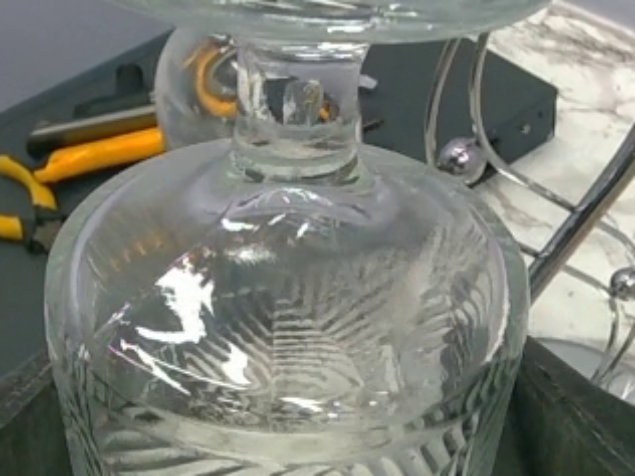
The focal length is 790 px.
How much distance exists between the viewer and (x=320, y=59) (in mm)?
86

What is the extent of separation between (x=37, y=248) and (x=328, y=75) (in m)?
0.454

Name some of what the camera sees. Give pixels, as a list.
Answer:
- wine glass (290, 400)

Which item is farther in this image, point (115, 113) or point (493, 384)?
point (115, 113)

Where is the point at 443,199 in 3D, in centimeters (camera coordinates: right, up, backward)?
(1.7, 0.5, -10.3)

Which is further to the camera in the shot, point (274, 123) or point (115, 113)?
point (115, 113)

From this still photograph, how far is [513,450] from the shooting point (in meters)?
0.131

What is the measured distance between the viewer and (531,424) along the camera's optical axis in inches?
4.61

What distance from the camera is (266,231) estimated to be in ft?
0.306

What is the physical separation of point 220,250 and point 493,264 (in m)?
0.036

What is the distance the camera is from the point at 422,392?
91 millimetres

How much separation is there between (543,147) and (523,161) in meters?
0.021

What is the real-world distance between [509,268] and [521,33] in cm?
60.6

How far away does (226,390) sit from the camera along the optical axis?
0.087 m

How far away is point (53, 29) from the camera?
67.3 centimetres

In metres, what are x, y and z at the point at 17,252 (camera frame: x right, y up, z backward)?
(-0.193, -0.009, -0.510)

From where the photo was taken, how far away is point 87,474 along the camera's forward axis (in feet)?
0.362
